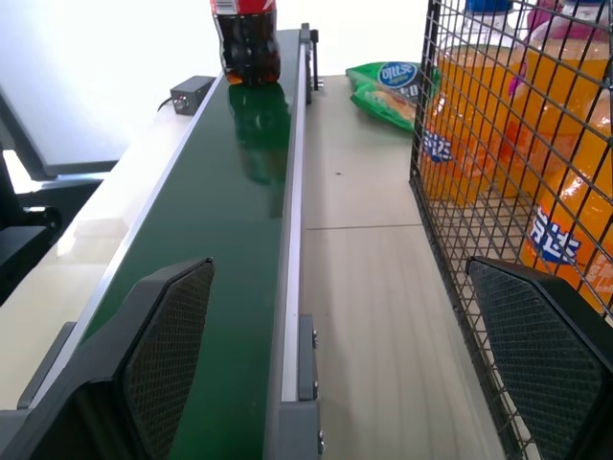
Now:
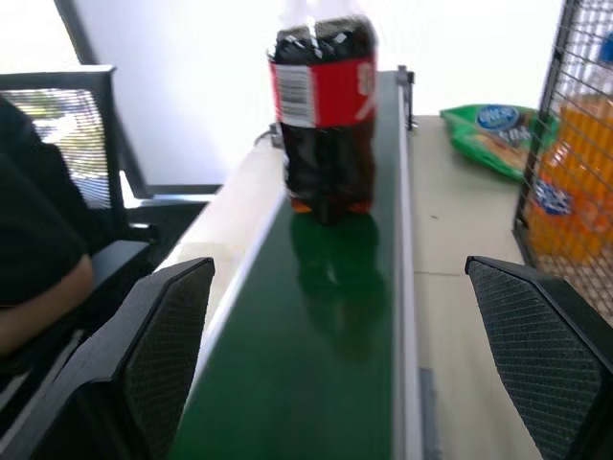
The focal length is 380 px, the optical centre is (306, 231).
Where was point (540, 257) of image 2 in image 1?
[432, 203]
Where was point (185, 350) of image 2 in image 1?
on the gripper
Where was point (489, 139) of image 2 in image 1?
[389, 95]
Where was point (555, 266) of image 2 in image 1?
[444, 211]
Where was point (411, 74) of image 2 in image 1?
[314, 32]
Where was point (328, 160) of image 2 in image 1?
moved
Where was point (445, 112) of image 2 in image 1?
[350, 71]
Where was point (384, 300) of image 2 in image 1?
[271, 253]
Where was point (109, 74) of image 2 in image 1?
out of view
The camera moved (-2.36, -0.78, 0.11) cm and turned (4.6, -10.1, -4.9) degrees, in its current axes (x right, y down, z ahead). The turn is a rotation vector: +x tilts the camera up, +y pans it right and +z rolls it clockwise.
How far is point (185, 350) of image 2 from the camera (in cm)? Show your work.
Match in image 1: it moves with the camera, so can't triangulate
Depth by eye ≈ 7.9 cm
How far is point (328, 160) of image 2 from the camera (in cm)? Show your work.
Match in image 1: it moved, so can't triangulate
Depth by eye ≈ 22.9 cm
